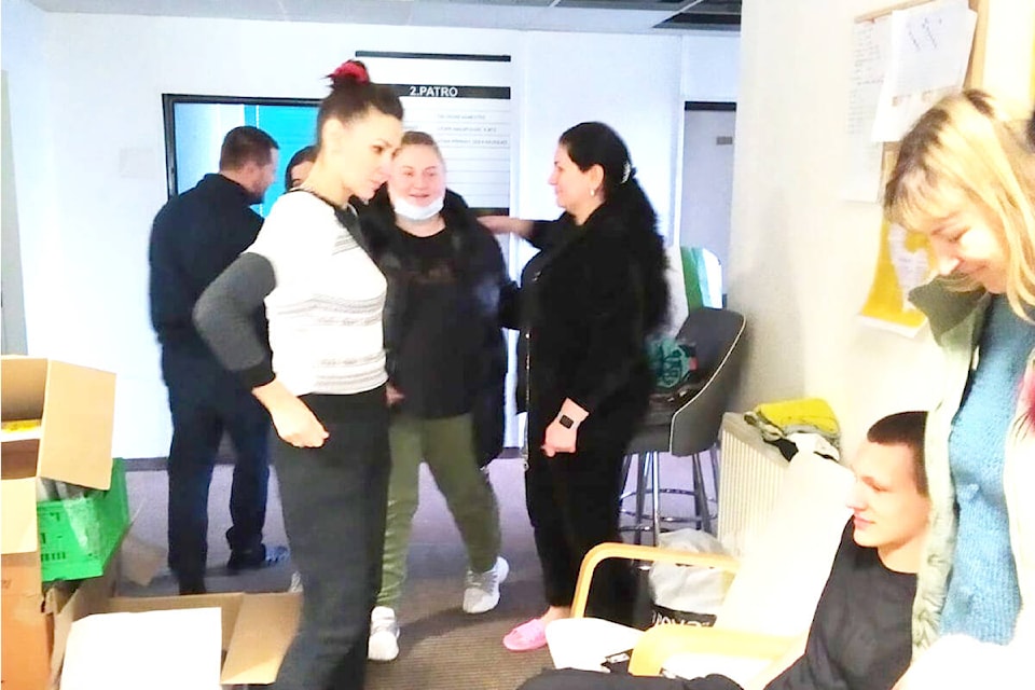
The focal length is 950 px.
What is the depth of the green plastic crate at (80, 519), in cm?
218.0
